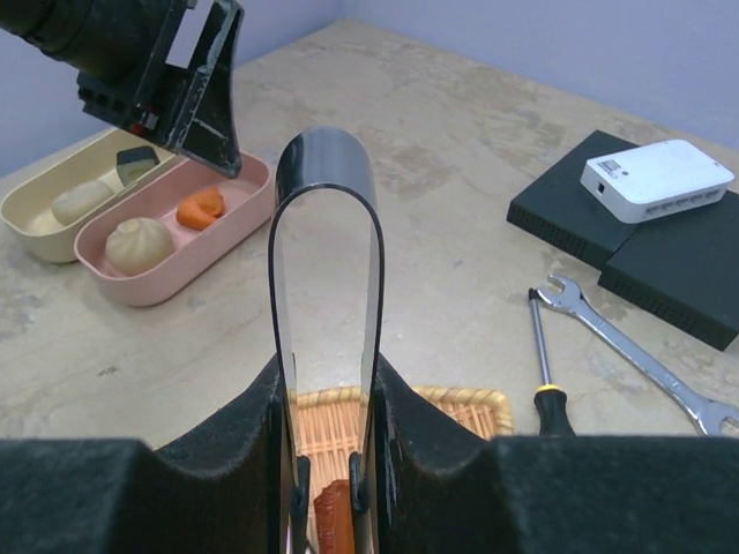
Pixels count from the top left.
Measure how far the point at (424, 224) and the point at (35, 387) are from each other. Give it in cm. Tell me briefly.
Answer:
About 36.1 centimetres.
Work out how far the point at (371, 125) is from the camera's viewpoint. Give it in cm. Tell me briefly.
Answer:
Estimated at 60.9 centimetres.
Check: the point at (135, 397) nearer than 90 centimetres to camera? True or false?
Answer:
true
